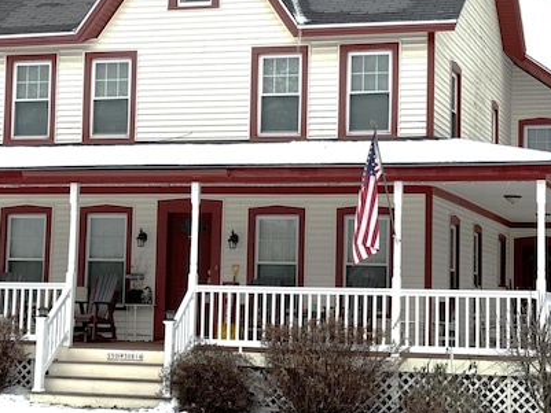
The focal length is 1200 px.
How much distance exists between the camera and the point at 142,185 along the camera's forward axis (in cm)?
1918

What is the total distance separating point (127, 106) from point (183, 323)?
4982 millimetres

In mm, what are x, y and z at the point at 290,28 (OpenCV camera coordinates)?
(244, -2889, 19300)

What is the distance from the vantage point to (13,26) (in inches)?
828

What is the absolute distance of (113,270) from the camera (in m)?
20.3

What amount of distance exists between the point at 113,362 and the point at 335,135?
511 centimetres

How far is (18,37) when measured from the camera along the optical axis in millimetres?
20585

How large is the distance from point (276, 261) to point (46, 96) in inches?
201

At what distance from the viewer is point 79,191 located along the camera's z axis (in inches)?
745

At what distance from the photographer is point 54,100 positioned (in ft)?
68.1

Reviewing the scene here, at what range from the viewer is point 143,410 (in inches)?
642

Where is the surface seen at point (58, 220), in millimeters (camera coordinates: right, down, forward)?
(-3738, 236, 20615)

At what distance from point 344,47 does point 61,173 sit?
5.01m

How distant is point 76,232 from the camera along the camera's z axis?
1818 cm

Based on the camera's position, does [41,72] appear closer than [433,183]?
No

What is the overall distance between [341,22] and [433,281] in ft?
14.3

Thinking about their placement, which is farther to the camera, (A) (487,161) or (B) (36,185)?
(B) (36,185)

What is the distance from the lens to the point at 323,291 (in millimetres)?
16267

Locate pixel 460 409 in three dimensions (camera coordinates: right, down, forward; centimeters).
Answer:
(232, 254, 1499)

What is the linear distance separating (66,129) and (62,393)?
547 cm

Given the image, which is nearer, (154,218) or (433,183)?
(433,183)
